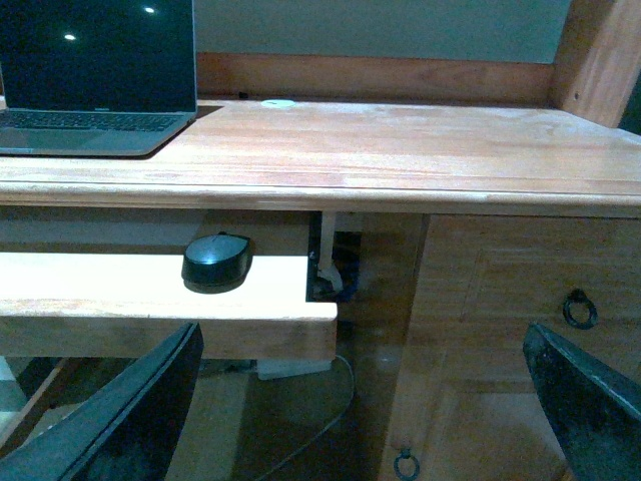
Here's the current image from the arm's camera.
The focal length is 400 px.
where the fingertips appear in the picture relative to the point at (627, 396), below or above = above
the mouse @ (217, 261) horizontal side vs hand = left
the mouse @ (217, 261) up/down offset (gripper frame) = down 122 mm
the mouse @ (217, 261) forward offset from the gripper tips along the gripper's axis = 227 mm
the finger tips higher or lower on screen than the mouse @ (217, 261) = lower
